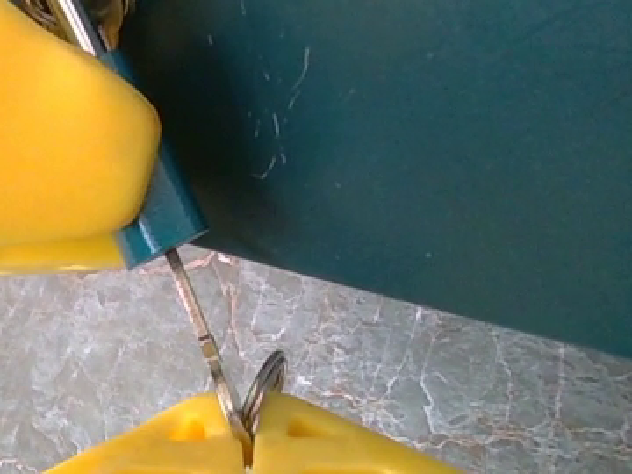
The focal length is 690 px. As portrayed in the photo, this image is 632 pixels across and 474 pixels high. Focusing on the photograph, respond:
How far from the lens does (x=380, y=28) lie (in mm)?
60

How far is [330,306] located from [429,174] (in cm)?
13.0

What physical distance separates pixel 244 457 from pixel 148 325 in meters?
0.172

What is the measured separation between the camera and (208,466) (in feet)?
0.240

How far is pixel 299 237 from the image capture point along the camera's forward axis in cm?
8.1

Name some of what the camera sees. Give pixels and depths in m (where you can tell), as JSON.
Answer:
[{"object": "key", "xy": [206, 336]}, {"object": "padlock", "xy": [155, 215], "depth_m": 0.081}]

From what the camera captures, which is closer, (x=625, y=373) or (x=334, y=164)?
(x=334, y=164)

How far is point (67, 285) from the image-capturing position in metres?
0.290

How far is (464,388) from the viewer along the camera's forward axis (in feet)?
0.516

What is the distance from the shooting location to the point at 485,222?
0.062 m

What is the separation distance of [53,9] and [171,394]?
0.158 meters

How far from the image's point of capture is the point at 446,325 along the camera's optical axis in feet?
0.548

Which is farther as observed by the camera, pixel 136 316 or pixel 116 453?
pixel 136 316

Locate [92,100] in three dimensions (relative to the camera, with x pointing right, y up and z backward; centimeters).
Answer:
(-2.3, 1.4, -6.9)

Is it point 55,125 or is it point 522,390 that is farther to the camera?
point 522,390

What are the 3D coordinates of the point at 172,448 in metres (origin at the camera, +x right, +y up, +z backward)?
(-0.016, -0.023, -0.076)

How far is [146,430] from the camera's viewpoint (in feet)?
0.266
